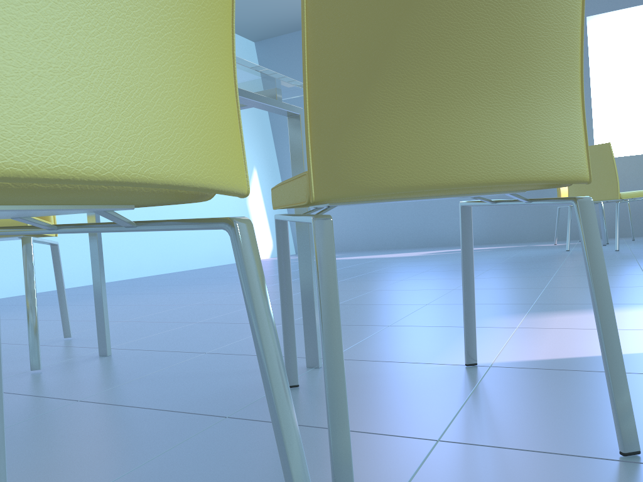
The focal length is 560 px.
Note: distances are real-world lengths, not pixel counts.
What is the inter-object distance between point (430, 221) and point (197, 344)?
4.41 metres

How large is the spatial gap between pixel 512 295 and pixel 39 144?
76.1 inches

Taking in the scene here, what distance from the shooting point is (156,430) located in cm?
87

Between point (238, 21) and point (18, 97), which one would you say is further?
point (238, 21)

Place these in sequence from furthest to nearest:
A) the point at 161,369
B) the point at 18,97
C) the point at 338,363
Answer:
the point at 161,369 → the point at 338,363 → the point at 18,97

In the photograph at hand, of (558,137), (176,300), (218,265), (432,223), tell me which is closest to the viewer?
(558,137)

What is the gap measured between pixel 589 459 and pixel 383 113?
479 mm

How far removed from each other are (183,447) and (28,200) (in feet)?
1.84

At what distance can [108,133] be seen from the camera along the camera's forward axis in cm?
31

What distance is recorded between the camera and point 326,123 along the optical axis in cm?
64

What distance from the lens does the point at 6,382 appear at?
4.15ft

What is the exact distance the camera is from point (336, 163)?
64 centimetres

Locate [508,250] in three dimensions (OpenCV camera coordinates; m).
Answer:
(1.49, 0.07, 4.42)

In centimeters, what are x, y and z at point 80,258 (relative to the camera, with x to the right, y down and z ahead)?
(-172, 13, 397)

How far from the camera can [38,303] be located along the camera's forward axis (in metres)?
2.99

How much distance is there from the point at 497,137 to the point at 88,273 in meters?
3.88

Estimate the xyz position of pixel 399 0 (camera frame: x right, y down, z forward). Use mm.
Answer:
(88, -270, 627)

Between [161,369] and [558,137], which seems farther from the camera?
[161,369]

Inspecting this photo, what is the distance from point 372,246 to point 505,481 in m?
5.38

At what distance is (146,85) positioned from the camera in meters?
0.34

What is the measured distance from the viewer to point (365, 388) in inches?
40.1

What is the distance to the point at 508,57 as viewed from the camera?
0.66 metres

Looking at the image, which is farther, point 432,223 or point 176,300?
point 432,223
